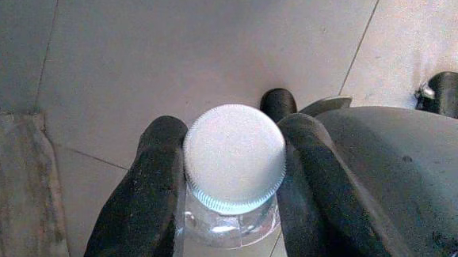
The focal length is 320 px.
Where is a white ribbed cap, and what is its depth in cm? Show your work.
Pixel: (233, 146)
Edges: (234, 104), (234, 214)
Apparent size = 214 - 104 = 110 px
Real size: about 2.9 cm
Distance = focal length * real size / apparent size = 320 * 2.9 / 110 = 8.4 cm
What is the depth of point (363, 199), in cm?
6.3
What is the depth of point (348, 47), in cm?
58.6
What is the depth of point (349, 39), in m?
0.583
